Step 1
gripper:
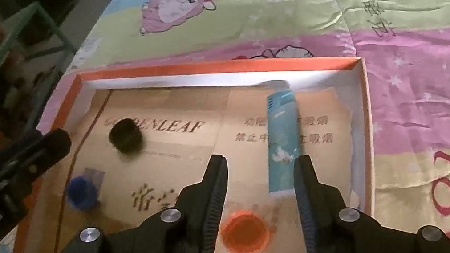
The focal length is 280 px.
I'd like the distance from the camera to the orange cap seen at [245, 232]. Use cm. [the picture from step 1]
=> roughly 15.4 cm
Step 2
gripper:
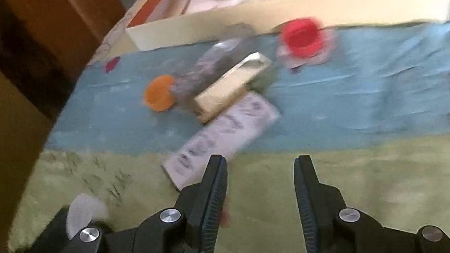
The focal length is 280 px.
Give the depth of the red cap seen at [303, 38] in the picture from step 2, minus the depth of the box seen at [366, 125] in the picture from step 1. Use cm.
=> 3.1 cm
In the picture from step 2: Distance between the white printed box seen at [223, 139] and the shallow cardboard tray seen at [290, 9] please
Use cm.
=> roughly 11.0 cm
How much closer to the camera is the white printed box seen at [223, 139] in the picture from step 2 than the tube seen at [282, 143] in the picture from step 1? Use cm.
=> 2.5 cm
